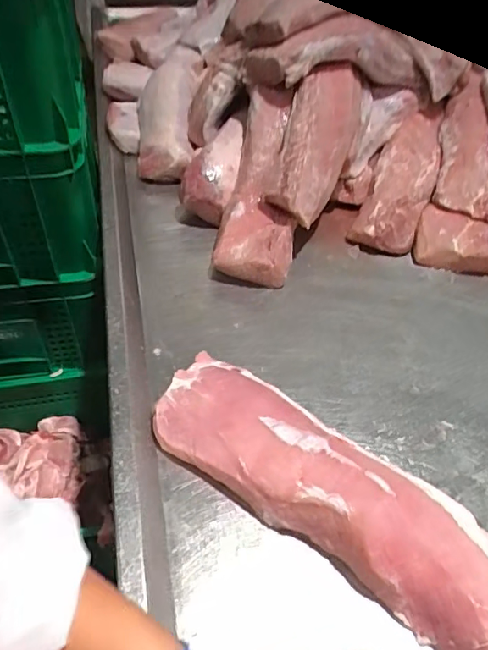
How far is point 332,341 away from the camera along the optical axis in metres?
0.778

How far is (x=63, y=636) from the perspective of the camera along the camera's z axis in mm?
321

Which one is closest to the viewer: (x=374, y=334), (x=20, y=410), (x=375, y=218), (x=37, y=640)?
(x=37, y=640)

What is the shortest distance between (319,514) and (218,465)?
12.2 cm

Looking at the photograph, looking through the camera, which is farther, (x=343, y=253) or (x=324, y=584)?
(x=343, y=253)

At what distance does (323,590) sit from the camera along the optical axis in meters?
0.520

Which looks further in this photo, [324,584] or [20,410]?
[20,410]

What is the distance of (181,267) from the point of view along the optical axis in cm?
87.6

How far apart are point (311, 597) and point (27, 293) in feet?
2.314

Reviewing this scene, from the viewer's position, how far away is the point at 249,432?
58.1 cm

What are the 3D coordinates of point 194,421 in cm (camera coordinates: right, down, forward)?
(-5.7, 11.1, 59.8)

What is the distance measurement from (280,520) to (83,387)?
0.720 m

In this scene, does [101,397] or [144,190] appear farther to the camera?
[101,397]

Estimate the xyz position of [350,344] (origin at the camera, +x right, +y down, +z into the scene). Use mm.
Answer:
(159, 28, 777)

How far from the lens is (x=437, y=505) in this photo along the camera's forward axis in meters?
0.521

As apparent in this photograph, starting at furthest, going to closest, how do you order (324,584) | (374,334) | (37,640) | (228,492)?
1. (374,334)
2. (228,492)
3. (324,584)
4. (37,640)

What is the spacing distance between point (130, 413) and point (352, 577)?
0.309m

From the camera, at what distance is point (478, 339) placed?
78.7 centimetres

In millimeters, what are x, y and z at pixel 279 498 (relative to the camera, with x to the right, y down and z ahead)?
(36, 180, 539)

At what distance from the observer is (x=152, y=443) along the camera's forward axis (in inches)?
24.47

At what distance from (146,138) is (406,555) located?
34.40 inches

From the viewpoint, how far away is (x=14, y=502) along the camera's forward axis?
345 millimetres

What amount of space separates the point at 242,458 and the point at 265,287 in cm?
34.3
